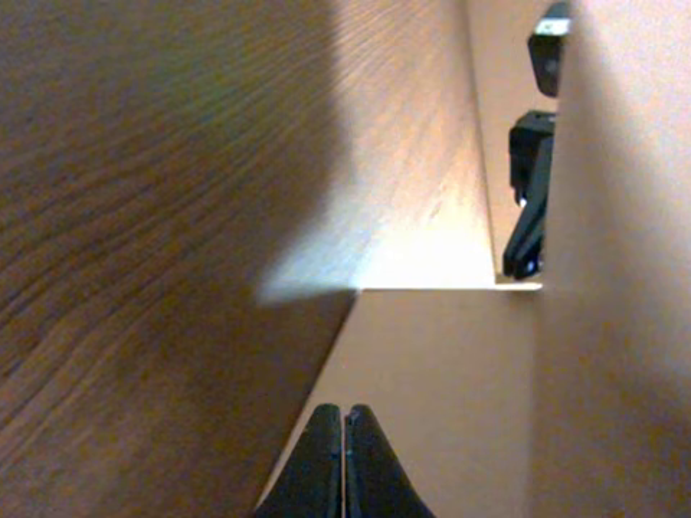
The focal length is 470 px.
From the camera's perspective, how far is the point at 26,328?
0.344 ft

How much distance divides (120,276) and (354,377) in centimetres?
12.7

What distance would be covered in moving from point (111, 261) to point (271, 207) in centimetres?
8.1

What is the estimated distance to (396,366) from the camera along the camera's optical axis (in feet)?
0.734

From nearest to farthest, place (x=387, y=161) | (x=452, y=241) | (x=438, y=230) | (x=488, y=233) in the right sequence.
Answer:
(x=387, y=161) < (x=438, y=230) < (x=452, y=241) < (x=488, y=233)

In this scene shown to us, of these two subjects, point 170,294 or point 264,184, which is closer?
point 170,294

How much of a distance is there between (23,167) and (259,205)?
9.2 cm

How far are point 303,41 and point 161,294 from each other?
149mm

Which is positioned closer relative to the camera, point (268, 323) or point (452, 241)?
point (268, 323)

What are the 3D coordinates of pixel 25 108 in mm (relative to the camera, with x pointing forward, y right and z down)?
(107, -73, -34)

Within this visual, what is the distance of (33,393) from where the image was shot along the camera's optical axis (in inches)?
4.15

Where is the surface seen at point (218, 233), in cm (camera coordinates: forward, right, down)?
(16.6, -4.5, -0.9)

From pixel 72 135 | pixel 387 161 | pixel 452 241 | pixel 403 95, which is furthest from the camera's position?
pixel 452 241

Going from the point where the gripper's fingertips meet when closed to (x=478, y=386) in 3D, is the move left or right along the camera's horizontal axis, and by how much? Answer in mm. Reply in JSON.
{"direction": "right", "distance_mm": 59}

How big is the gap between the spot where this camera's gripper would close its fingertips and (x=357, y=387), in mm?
126

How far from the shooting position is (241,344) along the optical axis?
174 millimetres

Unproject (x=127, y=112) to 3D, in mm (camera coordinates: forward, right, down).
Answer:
(132, -62, -41)

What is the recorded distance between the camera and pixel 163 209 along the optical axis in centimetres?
14.3

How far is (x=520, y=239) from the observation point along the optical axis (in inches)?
8.96

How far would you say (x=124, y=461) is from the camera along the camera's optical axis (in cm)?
12.6

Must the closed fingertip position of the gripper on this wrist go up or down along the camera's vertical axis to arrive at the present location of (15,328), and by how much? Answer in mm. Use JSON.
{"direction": "up", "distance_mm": 19}

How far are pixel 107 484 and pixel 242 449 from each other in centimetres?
5.8

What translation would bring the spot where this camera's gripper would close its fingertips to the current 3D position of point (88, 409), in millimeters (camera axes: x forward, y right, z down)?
(22, -65, 4)

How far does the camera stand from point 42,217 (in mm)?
109

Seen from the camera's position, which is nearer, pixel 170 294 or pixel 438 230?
pixel 170 294

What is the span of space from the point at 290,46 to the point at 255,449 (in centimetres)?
17.6

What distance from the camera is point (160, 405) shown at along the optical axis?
0.454ft
